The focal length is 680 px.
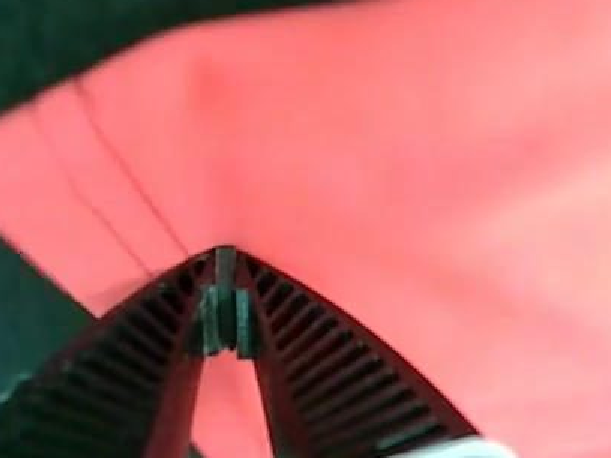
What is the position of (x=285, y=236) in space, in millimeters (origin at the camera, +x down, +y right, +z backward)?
(1, -4, -136)

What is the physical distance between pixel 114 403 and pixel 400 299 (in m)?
0.073

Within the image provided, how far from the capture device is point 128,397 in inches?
3.67

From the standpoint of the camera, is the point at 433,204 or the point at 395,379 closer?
the point at 395,379

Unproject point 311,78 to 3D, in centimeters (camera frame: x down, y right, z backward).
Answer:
(-2.7, 0.1, -12.0)

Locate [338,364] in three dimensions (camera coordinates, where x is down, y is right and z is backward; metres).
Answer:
(0.019, 0.005, -0.101)

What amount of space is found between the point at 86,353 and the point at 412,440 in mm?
46

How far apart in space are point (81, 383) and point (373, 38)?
7.2 cm

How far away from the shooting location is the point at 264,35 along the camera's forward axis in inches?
4.56

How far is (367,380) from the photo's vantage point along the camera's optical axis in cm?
9.8

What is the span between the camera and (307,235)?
13.7 centimetres

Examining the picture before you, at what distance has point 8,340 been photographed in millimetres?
155

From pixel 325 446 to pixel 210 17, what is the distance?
0.071 m

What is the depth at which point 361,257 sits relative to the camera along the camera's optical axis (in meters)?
0.141

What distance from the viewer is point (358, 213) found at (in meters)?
0.135

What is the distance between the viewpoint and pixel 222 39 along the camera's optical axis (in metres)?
0.116

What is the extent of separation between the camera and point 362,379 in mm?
98

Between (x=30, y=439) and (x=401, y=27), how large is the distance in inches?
3.32

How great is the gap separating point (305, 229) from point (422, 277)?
1.12 inches
